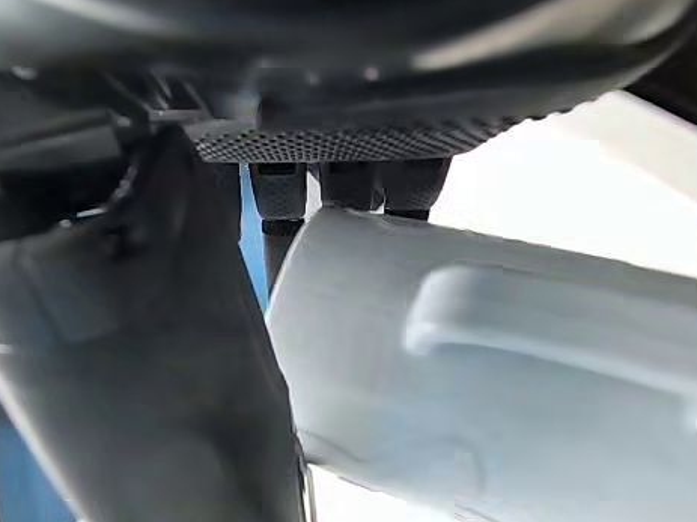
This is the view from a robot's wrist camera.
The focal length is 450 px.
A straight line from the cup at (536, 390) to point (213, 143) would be 2.8 inches long.
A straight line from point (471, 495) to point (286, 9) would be 3.2 inches long.
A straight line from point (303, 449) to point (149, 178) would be 2.4 inches long.
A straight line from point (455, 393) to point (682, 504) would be 1.6 inches long.
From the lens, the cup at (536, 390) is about 3.1 inches away.
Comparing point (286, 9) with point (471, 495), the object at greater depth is point (471, 495).
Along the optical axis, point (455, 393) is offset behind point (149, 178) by 1.3 inches.
